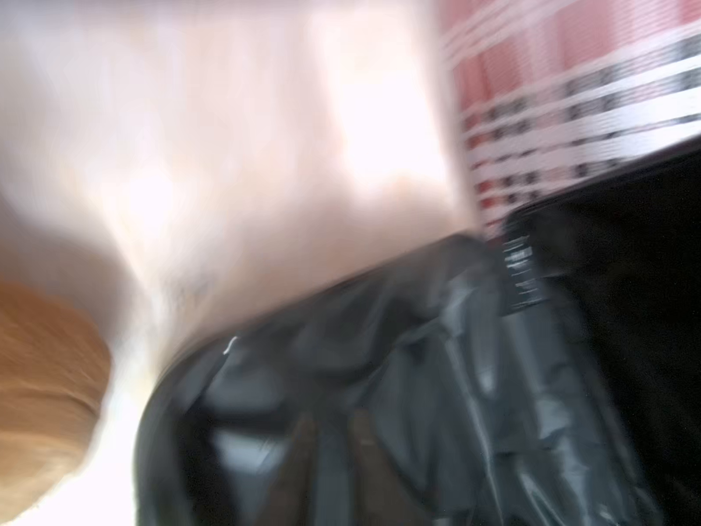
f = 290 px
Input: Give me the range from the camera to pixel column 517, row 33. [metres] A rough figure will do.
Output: 0.40 metres.
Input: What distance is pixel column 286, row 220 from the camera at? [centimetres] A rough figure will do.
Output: 28 centimetres.
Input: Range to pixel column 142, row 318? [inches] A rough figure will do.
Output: 8 inches.
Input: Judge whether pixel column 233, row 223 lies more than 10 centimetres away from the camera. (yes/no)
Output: Yes.
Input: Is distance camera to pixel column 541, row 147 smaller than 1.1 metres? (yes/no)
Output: Yes.
